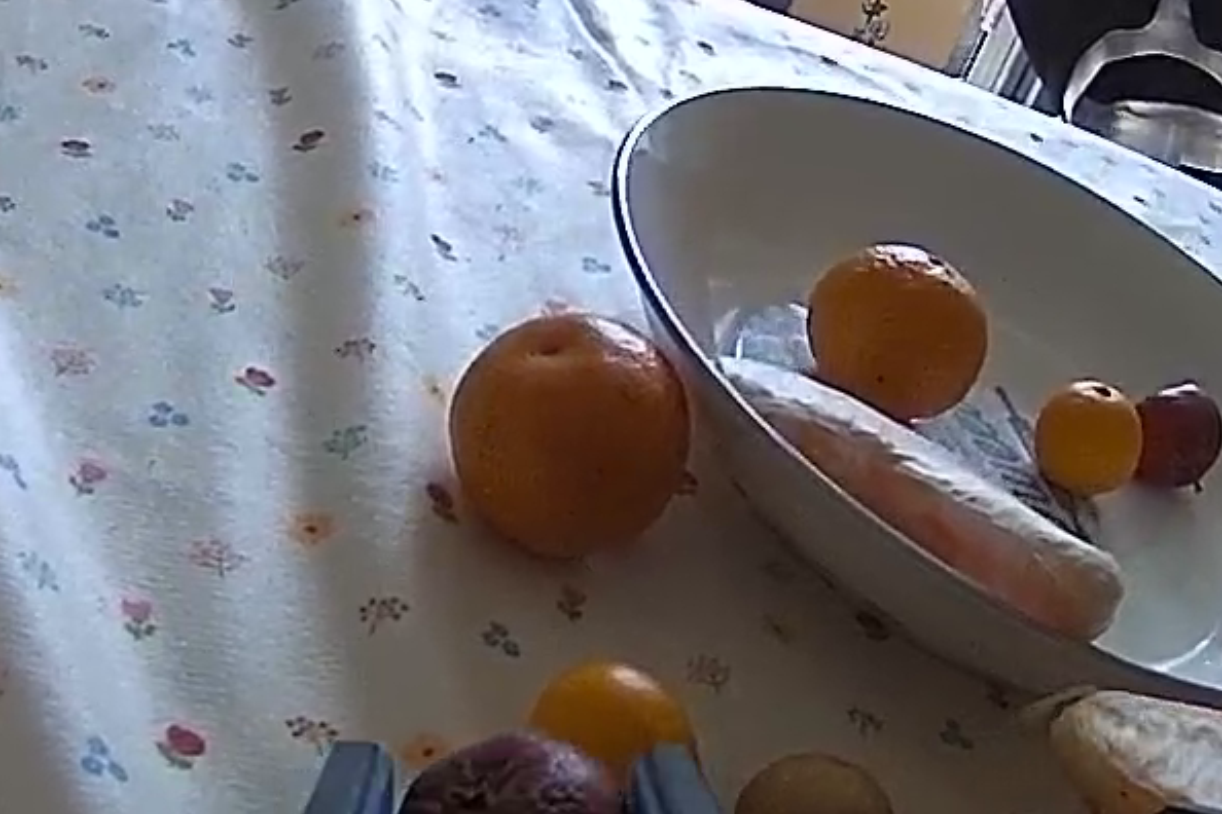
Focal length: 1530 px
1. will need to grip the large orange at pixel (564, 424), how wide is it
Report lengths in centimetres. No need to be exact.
4 centimetres
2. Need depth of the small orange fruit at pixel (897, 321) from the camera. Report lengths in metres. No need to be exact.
0.31 metres
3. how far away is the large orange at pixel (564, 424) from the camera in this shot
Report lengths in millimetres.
253 millimetres
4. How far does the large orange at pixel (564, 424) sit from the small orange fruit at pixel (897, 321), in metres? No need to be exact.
0.10 metres
